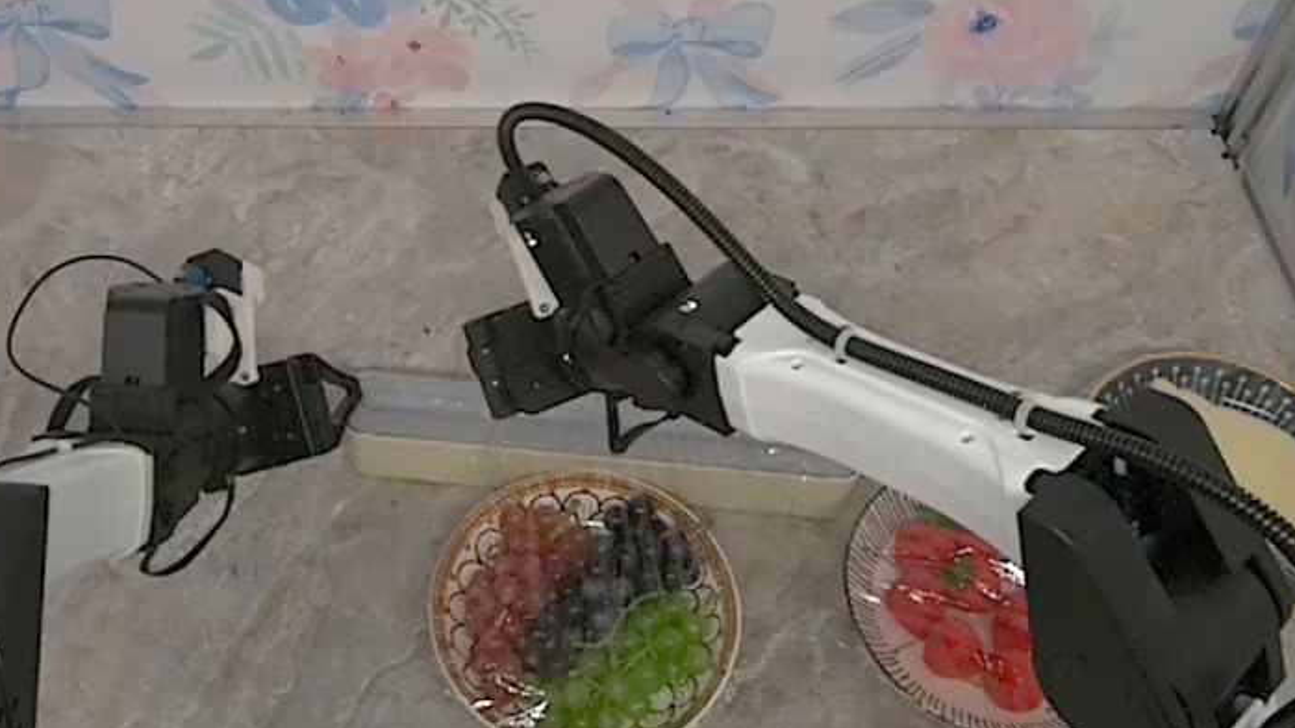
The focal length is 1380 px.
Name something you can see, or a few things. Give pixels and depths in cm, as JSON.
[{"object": "round plate with grapes", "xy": [590, 578], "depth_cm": 89.6}, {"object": "mixed colour grapes", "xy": [551, 582], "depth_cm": 92.6}]
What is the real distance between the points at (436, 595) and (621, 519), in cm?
13.3
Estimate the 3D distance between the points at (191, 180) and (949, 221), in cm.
64.8
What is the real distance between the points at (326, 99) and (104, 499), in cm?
61.9
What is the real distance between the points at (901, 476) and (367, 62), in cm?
73.0
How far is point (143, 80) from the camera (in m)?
1.25
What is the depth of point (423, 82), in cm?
125.2
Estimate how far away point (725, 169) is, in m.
1.21
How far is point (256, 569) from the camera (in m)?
0.96
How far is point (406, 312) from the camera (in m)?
1.10
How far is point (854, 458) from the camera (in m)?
0.64
